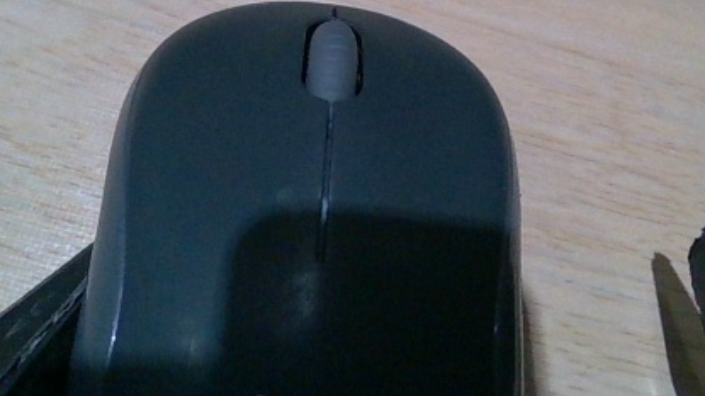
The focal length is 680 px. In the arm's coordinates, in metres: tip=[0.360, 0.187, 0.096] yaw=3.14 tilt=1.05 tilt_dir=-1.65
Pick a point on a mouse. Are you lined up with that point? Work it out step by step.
Mouse: at (310, 196)
Spot straight below the gripper: (407, 253)
Error right in the picture ≈ -0.016 m
Error up in the picture ≈ -0.002 m
Picture right, in the arm's axes = (cos(yaw), sin(yaw)) = (cos(3.14), sin(3.14)) = (-1.000, 0.002)
Picture up, in the arm's axes = (-sin(yaw), cos(yaw)) = (-0.002, -1.000)
Move = error right * picture right + error up * picture up = -0.016 * (-1.000, 0.002) + (-0.002) * (-0.002, -1.000) = (0.016, 0.002) m
Target = tip + move = (0.360, 0.187) + (0.016, 0.002) = (0.376, 0.189) m
Length of the move = sqrt(0.016^2 + 0.002^2) = 0.016 m
Lined up (within 0.02 m)? 0.016 < 0.02, so yes
